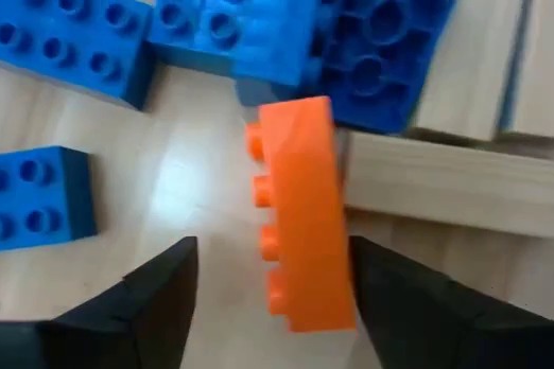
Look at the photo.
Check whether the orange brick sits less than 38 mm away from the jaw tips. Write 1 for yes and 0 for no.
1

